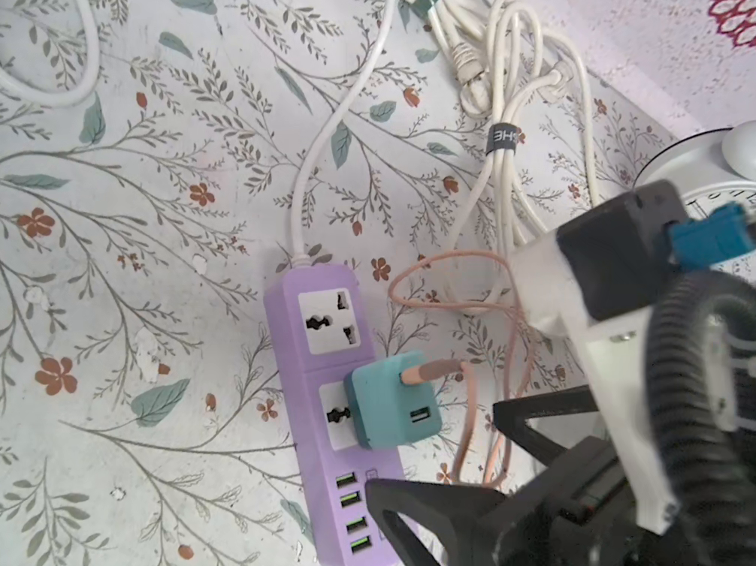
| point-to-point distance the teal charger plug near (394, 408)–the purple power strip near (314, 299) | 3 inches |
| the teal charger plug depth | 10 inches |
